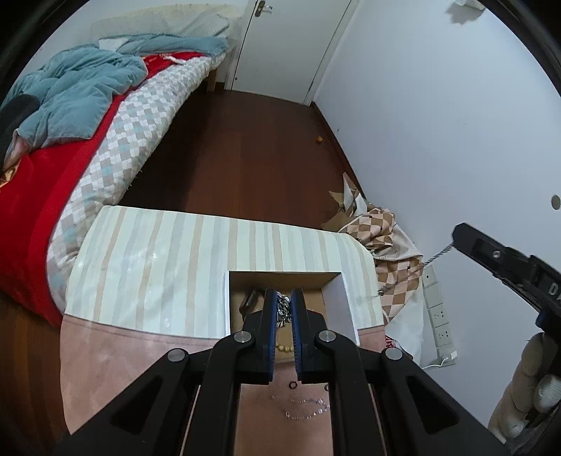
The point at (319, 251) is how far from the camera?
0.416m.
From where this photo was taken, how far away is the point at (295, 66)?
1.594m.
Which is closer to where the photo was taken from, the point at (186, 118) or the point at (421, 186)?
The point at (421, 186).
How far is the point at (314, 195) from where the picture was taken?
1.194m.
